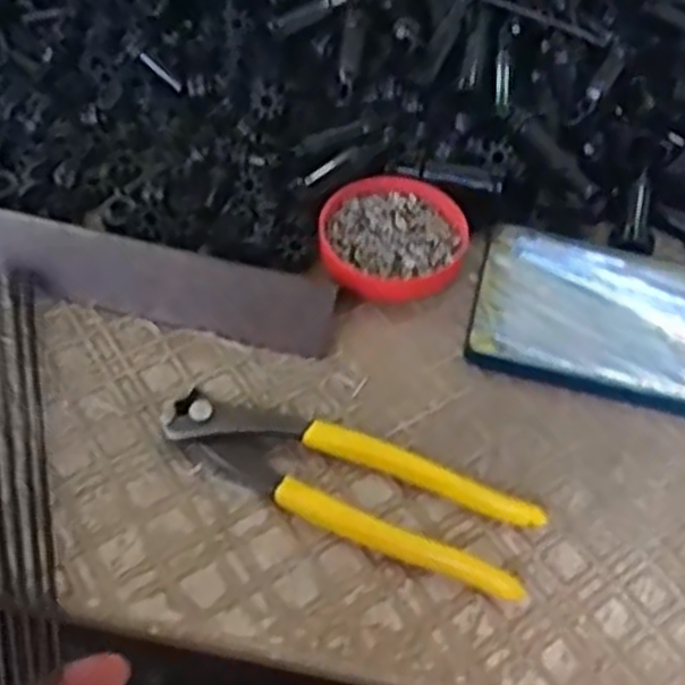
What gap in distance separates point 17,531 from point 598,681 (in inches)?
9.25

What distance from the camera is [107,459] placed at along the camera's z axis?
399 millimetres

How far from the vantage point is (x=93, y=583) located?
361 millimetres

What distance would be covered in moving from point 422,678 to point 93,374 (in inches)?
7.98

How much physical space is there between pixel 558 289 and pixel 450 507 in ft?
0.490

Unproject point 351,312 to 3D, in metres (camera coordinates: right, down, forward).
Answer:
(0.005, -0.016, 0.453)

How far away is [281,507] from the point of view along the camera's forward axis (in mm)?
381

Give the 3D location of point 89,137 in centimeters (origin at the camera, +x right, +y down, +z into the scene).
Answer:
(-14.3, -11.7, 51.3)

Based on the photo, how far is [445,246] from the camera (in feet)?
1.538

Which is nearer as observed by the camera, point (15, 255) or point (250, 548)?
point (250, 548)

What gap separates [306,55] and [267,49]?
0.024m

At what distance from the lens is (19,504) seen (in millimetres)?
380

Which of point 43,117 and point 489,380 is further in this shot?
point 43,117

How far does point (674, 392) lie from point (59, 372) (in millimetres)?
296

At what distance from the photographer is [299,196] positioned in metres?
0.481

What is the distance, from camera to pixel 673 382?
43.9 centimetres

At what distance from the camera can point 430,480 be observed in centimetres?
38.9

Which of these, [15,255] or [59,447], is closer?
[59,447]

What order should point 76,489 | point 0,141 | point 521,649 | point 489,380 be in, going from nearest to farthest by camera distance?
point 521,649 < point 76,489 < point 489,380 < point 0,141

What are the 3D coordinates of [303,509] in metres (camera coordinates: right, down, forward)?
(-0.015, 0.069, 0.378)

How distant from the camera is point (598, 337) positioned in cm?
45.6

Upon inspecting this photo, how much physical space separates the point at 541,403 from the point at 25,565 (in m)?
0.236

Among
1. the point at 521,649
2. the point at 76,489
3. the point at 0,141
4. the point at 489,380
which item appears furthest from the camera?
the point at 0,141
